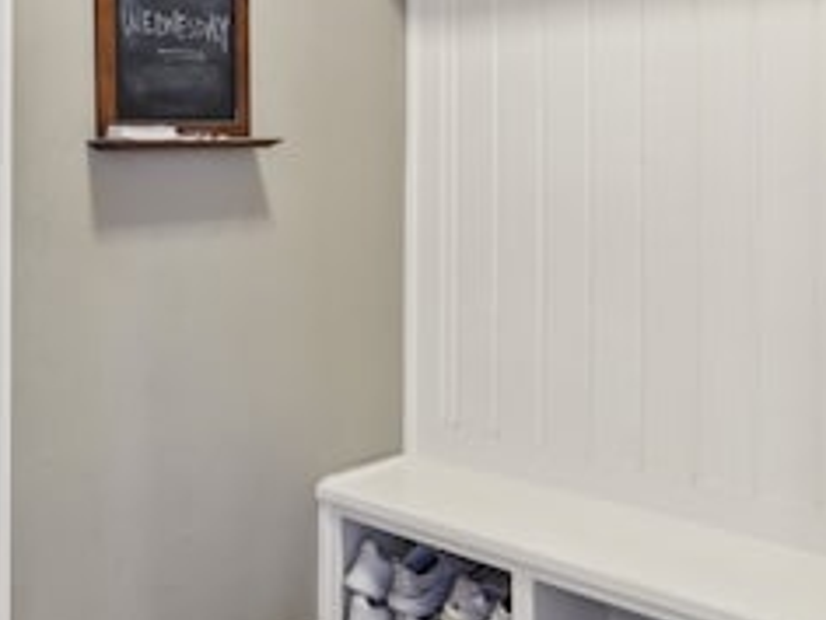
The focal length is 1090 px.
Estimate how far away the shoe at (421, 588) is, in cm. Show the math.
Opposite edges: (436, 550), (400, 616)
True size across the line of sight ≈ 16.5 cm
Size in the image = √((436 - 400)² + (616 - 550)²) = 75 px
Depth = focal length · true size / size in the image = 1090 · 16.5 / 75 = 239.8 cm
